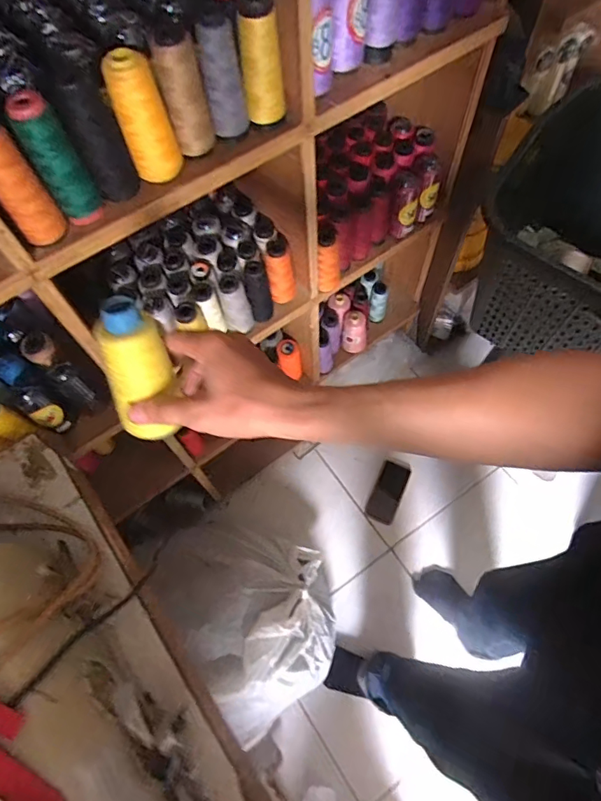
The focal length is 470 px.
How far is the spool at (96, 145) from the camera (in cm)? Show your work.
Endpoints: (67, 77), (128, 199)
True size ≈ 12.6 cm
Size in pixels = √((128 - 67)² + (199 - 77)²) = 136 px
Depth = focal length · true size / size in pixels = 470 · 12.6 / 136 = 43.5 cm
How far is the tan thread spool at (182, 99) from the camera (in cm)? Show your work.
Endpoints: (165, 24), (200, 157)
True size ≈ 13.2 cm
Size in pixels = √((200 - 165)² + (157 - 24)²) = 138 px
Depth = focal length · true size / size in pixels = 470 · 13.2 / 138 = 45.0 cm
